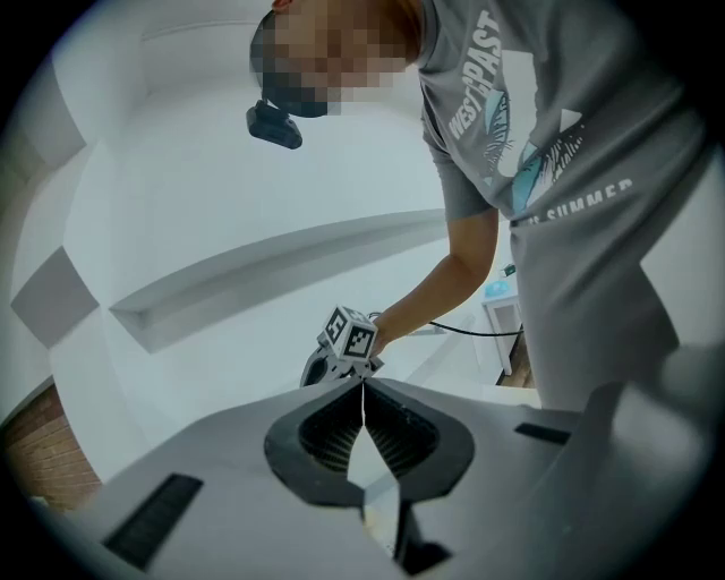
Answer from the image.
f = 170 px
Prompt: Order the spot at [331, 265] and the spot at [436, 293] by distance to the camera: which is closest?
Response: spot at [436, 293]

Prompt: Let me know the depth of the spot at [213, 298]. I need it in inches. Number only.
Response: 17.5

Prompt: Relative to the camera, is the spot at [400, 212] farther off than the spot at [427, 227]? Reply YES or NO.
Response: NO

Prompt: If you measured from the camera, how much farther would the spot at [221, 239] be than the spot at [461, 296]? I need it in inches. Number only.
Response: 2.3

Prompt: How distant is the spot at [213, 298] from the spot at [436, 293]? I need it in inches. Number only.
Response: 24.9

